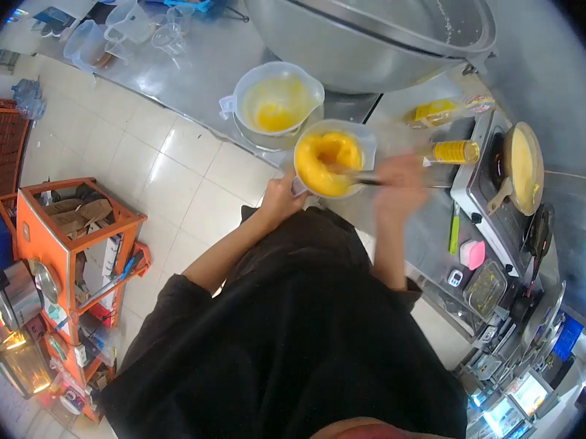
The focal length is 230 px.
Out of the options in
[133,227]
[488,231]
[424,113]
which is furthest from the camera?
[133,227]

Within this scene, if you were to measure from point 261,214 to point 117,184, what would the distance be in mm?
1564

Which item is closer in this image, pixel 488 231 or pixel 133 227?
pixel 488 231

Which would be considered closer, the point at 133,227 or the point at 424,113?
the point at 424,113

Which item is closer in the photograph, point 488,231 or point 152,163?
point 488,231

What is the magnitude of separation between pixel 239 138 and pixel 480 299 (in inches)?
47.53

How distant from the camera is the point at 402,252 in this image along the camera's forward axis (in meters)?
0.314

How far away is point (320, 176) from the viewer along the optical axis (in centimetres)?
42.2

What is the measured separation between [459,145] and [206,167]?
1.352 metres

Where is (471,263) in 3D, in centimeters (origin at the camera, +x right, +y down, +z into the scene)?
(66.9, 15.6, 63.0)

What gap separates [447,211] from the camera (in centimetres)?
65.2

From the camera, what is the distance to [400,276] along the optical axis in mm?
324

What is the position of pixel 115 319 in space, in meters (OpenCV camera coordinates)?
(-1.526, 0.853, 1.346)

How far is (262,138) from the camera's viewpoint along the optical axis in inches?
21.17

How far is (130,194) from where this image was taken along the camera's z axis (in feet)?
4.392

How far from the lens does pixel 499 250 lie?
2.043 ft

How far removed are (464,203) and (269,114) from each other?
0.667 meters

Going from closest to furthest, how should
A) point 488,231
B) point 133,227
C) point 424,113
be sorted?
1. point 424,113
2. point 488,231
3. point 133,227

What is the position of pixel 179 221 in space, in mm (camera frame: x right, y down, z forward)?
(-776, 10, 1399)

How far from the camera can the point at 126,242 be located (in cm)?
126.7

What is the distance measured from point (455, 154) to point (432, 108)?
0.146 m

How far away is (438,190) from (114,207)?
1.821m

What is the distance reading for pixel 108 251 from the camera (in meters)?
1.100
